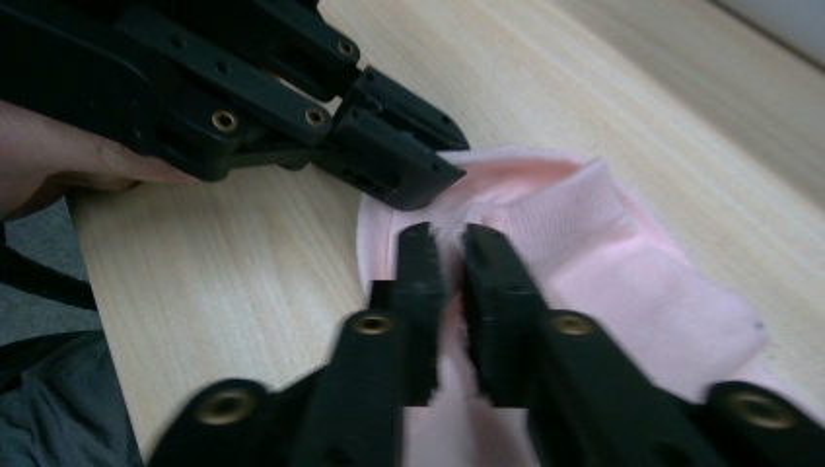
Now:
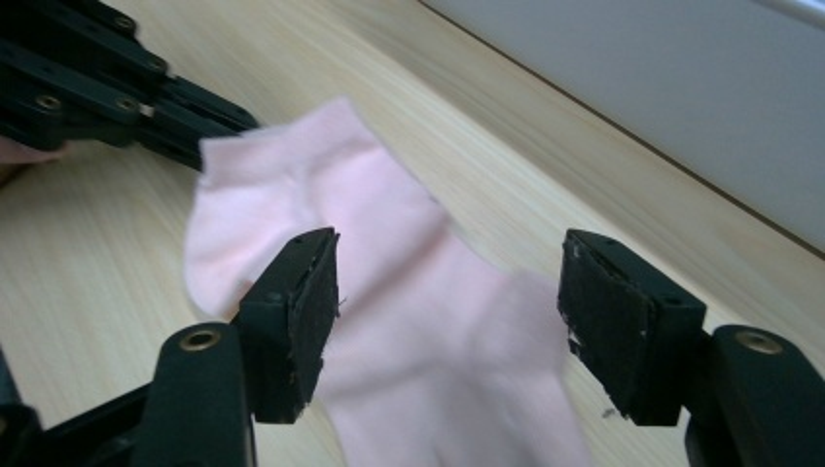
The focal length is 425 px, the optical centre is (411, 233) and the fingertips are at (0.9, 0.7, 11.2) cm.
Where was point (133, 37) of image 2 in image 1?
[315, 8]
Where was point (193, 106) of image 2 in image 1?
[388, 111]
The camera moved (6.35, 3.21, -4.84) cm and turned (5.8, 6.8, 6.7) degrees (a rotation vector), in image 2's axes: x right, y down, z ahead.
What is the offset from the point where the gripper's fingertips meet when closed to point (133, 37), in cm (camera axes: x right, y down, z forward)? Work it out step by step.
Same point in image 1: (315, 8)
Lens distortion: small
Corrected for the turn = (315, 8) rotated by (-5.8, -6.8, -6.7) degrees = (243, 69)
Disparity in x = 243 − 133 = 110 px
Pixels from centre = 243 − 411 = -168 px
Depth = (focal length × move right − pixels from centre × move ahead) / disparity = (425 × 6.35 − (-168) × (-4.84)) / 110 = (2698.75 − 813.12) / 110 = 1885.63 / 110 = 17.1 cm
Right of the camera ≈ -11.3 cm
Down from the camera ≈ -8.0 cm
From the fingertips = (right, down, depth) − fingertips = (-11.3, -8.0, 17.1) − (0.9, 0.7, 11.2) = (-12.2, -8.7, 5.9) cm
If I closed now, would that point be between the fingertips? no
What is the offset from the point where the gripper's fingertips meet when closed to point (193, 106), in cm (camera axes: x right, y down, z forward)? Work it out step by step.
Same point in image 1: (388, 111)
Lens distortion: small
Corrected for the turn = (388, 111) rotated by (-5.8, -6.8, -6.7) degrees = (326, 161)
Disparity in x = 326 − 193 = 133 px
Pixels from centre = 326 − 411 = -85 px
Depth = (focal length × move right − pixels from centre × move ahead) / disparity = (425 × 6.35 − (-85) × (-4.84)) / 133 = (2698.75 − 411.4) / 133 = 2287.35 / 133 = 17.2 cm
Right of the camera = (x − centre x) × depth / focal length = (193 − 411) × 17.2 / 425 = -8.8 cm
Down from the camera = (y − centre y) × depth / focal length = (106 − 233) × 17.2 / 425 = -5.1 cm
From the fingertips = (right, down, depth) − fingertips = (-8.8, -5.1, 17.2) − (0.9, 0.7, 11.2) = (-9.7, -5.8, 6.0) cm
If I closed now, would that point be between the fingertips? no
